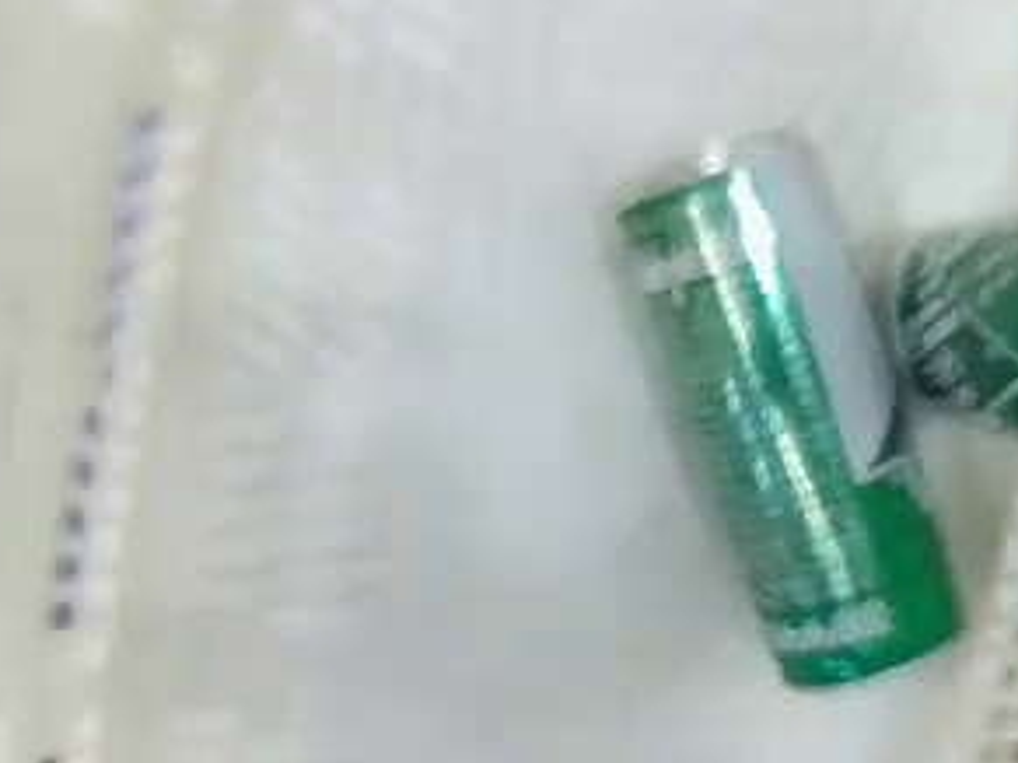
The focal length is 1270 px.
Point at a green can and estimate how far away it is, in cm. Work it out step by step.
Location: (778, 369)
Endpoints: (701, 164), (885, 670)
Size in pixels = √((885 − 701)² + (670 − 164)²) = 538 px
True size ≈ 12.9 cm
Distance from the camera = focal length × true size / size in pixels = 1270 × 12.9 / 538 = 30.5 cm
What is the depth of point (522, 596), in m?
0.34
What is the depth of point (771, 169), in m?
0.30
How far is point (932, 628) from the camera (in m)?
0.30
